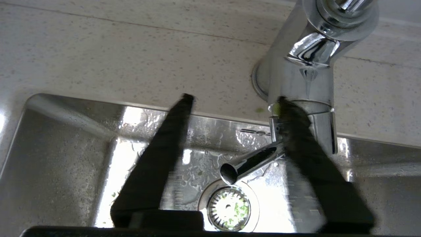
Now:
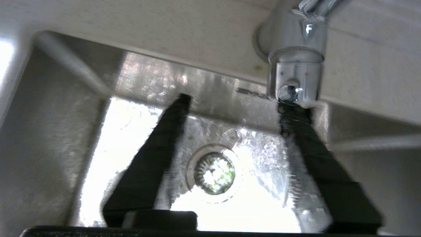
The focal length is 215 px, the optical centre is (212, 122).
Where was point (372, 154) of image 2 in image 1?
[405, 183]
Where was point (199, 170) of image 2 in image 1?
[212, 206]
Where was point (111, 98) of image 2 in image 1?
[117, 140]
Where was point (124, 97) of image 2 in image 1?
[130, 137]
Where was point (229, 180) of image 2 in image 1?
[245, 215]
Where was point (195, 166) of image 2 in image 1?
[207, 202]
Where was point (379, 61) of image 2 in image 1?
[400, 86]
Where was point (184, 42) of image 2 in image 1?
[178, 90]
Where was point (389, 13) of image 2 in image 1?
[405, 36]
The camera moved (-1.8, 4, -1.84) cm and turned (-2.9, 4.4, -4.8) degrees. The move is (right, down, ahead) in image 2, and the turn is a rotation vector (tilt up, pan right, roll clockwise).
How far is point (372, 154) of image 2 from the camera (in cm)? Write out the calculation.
Same point in image 1: (405, 183)
Lens distortion: small
Corrected for the turn = (405, 183) rotated by (2.9, -4.4, 4.8) degrees = (370, 182)
Parallax in y = 182 - 154 = 28 px
Pixels from centre = 182 - 122 = 60 px
Depth = (focal length · move down - pixels from centre · move ahead) / parallax = (215 · 4 - 60 · (-1.84)) / 28 = (860 - (-110.4)) / 28 = 970.4 / 28 = 34.7 cm
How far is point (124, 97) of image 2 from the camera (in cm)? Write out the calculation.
Same point in image 1: (130, 137)
Lens distortion: small
Corrected for the turn = (130, 137) rotated by (2.9, -4.4, 4.8) degrees = (110, 119)
Parallax in y = 119 - 97 = 22 px
Pixels from centre = 119 - 122 = -3 px
Depth = (focal length · move down - pixels from centre · move ahead) / parallax = (215 · 4 - (-3) · (-1.84)) / 22 = (860 - 5.52) / 22 = 854.48 / 22 = 38.8 cm
